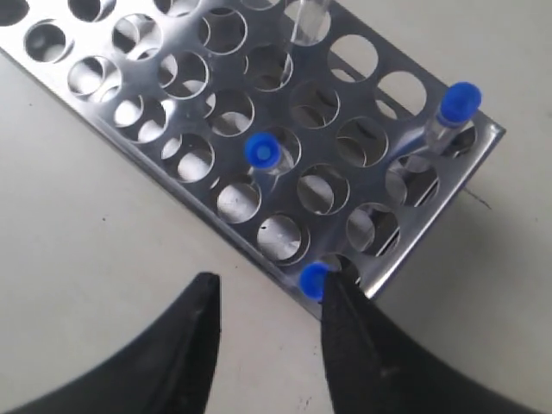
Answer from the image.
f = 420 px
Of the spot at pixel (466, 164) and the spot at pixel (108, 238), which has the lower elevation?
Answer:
Of the spot at pixel (466, 164) and the spot at pixel (108, 238), the spot at pixel (108, 238) is lower.
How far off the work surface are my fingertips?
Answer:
The tool tip's height over the work surface is 5.3 inches.
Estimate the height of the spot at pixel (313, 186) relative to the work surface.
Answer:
The spot at pixel (313, 186) is 3.1 inches above the work surface.
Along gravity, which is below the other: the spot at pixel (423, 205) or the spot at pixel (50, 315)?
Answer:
The one that's lower is the spot at pixel (50, 315).
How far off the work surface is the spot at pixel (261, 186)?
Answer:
Measured up from the work surface, the spot at pixel (261, 186) is at 3.4 inches.
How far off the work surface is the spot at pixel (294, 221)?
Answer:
Relative to the work surface, the height of the spot at pixel (294, 221) is 3.4 inches.
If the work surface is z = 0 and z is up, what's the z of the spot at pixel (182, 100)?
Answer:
Relative to the work surface, the height of the spot at pixel (182, 100) is 3.3 inches.
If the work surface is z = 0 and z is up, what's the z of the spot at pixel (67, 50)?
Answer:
The spot at pixel (67, 50) is 3.3 inches above the work surface.
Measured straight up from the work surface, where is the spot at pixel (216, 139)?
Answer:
The spot at pixel (216, 139) is 3.3 inches above the work surface.
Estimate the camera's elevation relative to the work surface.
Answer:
The camera is 10.2 inches above the work surface.
